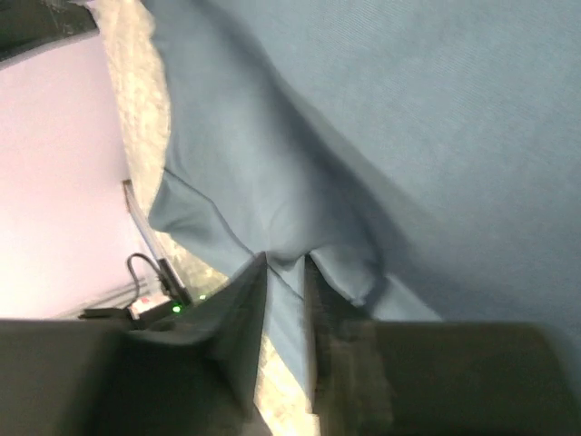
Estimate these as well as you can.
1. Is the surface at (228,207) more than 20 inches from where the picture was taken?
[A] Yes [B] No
B
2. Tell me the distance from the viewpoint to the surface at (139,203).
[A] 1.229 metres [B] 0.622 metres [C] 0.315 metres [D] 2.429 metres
B
